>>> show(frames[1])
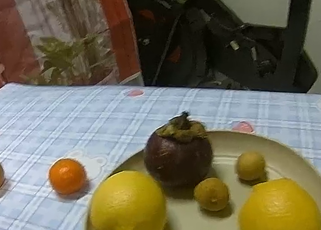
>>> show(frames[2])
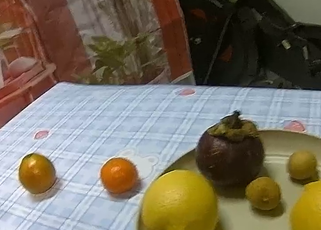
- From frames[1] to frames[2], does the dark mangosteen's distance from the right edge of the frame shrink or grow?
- Shrink.
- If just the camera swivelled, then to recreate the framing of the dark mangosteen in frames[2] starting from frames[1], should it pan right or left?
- Left.
